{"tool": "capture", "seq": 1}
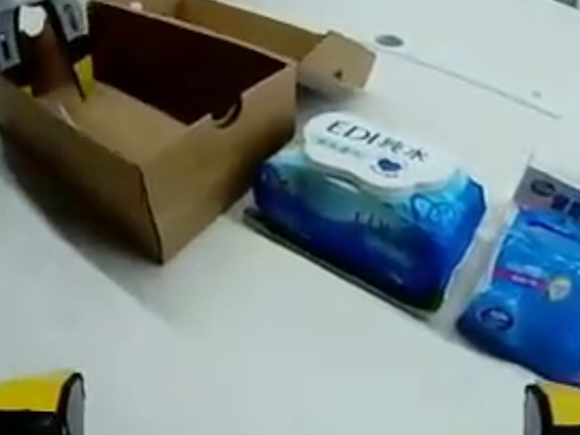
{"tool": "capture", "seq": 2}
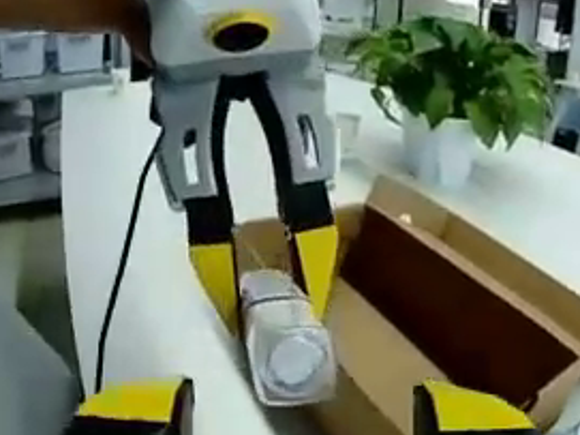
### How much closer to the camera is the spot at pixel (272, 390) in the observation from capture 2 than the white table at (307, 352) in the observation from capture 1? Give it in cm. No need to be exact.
12 cm.

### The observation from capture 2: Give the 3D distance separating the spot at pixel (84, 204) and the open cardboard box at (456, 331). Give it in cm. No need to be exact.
Roughly 54 cm.

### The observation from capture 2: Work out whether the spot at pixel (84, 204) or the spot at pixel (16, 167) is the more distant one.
The spot at pixel (16, 167).

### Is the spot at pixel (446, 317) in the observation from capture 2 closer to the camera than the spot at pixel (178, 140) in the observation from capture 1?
No.

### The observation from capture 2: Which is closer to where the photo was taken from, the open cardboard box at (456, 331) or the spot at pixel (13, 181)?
The open cardboard box at (456, 331).

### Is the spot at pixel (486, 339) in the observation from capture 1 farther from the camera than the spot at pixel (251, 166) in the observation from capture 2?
No.

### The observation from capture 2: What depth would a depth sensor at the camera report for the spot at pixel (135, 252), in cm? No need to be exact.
Roughly 54 cm.

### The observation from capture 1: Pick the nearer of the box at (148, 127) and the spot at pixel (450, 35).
The box at (148, 127).

